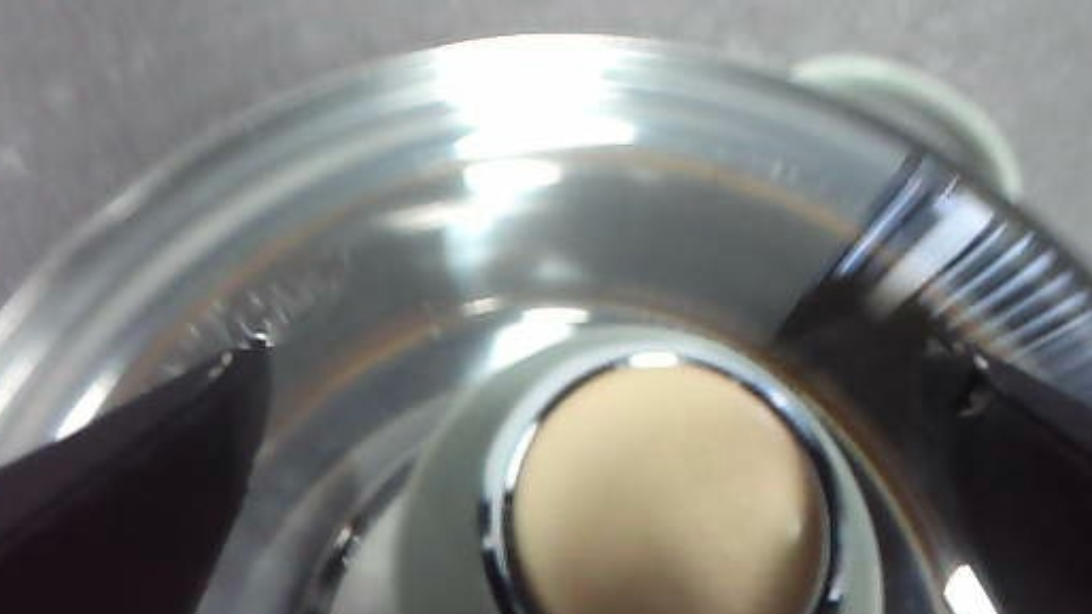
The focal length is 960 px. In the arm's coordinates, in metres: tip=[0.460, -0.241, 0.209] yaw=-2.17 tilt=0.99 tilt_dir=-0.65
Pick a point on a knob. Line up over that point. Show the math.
Knob: at (666, 510)
Where the gripper would land: (597, 366)
Gap right in the picture ≈ 0.009 m
Gap up in the picture ≈ -0.020 m
Picture right, in the arm's axes = (cos(yaw), sin(yaw)) = (cos(-2.17), sin(-2.17)) = (-0.564, -0.826)
Picture up, in the arm's axes = (-sin(yaw), cos(yaw)) = (0.826, -0.564)
Move = gap right · picture right + gap up · picture up = 0.009 · (-0.564, -0.826) + (-0.020) · (0.826, -0.564) = (-0.022, 0.004) m
Goal = tip + move = (0.460, -0.241) + (-0.022, 0.004) = (0.438, -0.237) m
Length of the move = √((-0.022)² + 0.004²) = 0.022 m
Lined up before moving (within 0.02 m)? 0.022 ≥ 0.02, so no
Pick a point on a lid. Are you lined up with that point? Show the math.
Lid: at (540, 149)
Where the gripper would land: (597, 366)
Gap right in the picture ≈ -0.009 m
Gap up in the picture ≈ 0.079 m
Picture right, in the arm's axes = (cos(yaw), sin(yaw)) = (cos(-2.17), sin(-2.17)) = (-0.564, -0.826)
Picture up, in the arm's axes = (-sin(yaw), cos(yaw)) = (0.826, -0.564)
Move = gap right · picture right + gap up · picture up = -0.009 · (-0.564, -0.826) + 0.079 · (0.826, -0.564) = (0.070, -0.037) m
Goal = tip + move = (0.460, -0.241) + (0.070, -0.037) = (0.530, -0.278) m
Length of the move = √(0.070² + (-0.037)²) = 0.079 m
Lined up (within 0.02 m)? 0.079 ≥ 0.02, so no
